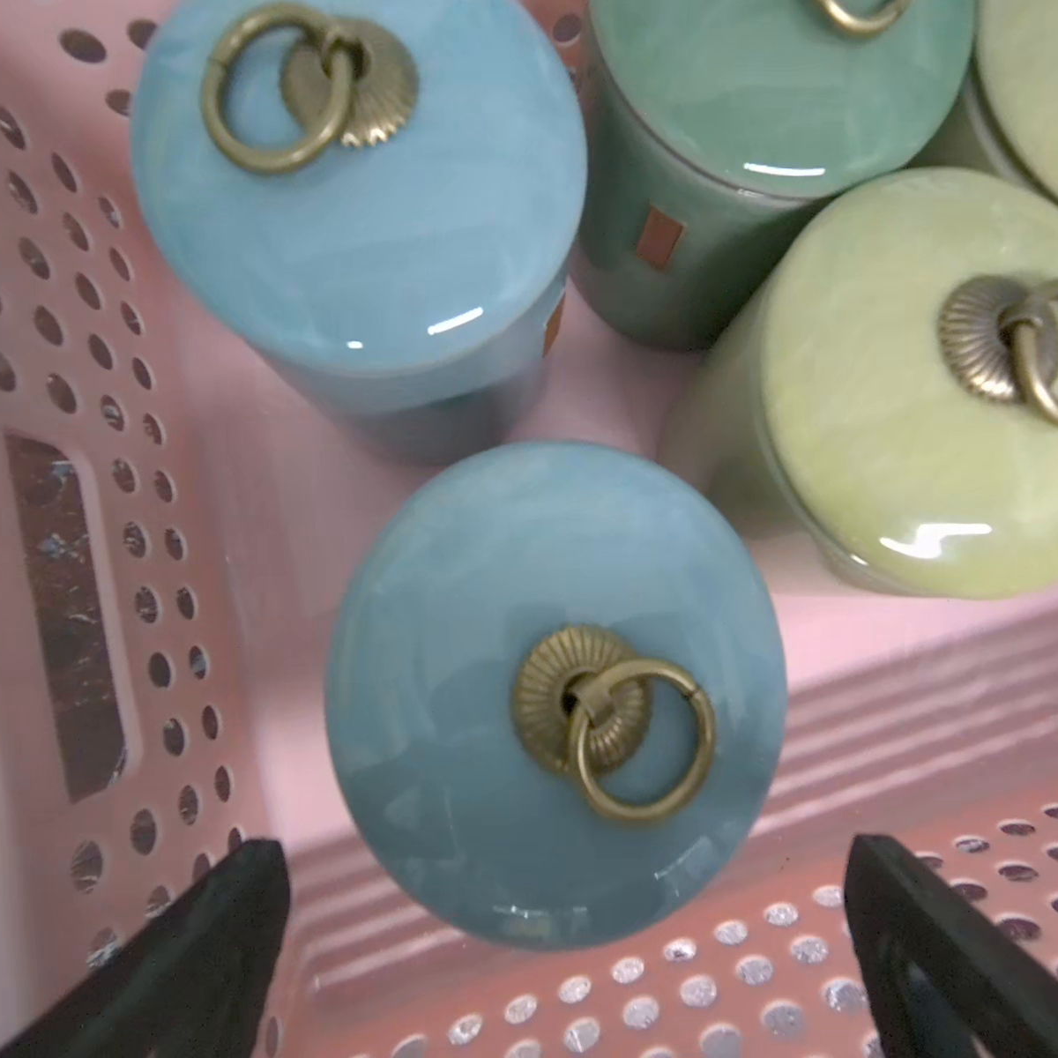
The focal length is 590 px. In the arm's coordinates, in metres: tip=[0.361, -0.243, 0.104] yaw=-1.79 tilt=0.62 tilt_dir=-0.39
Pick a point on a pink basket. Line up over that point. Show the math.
Pink basket: pixel (21, 368)
Where the gripper would land: (565, 861)
Offset right in the picture ~ -0.107 m
Offset up in the picture ~ 0.084 m
Picture right, in the arm's axes = (cos(yaw), sin(yaw)) = (cos(-1.79), sin(-1.79)) = (-0.217, -0.976)
Picture up, in the arm's axes = (-sin(yaw), cos(yaw)) = (0.976, -0.217)
Move = offset right * picture right + offset up * picture up = -0.107 * (-0.217, -0.976) + 0.084 * (0.976, -0.217) = (0.105, 0.086) m
New position = tip + move = (0.361, -0.243) + (0.105, 0.086) = (0.466, -0.157) m
Length of the move = sqrt(0.105**2 + 0.086**2) = 0.136 m
Already lined up (within 0.02 m)? 0.136 >= 0.02, so no
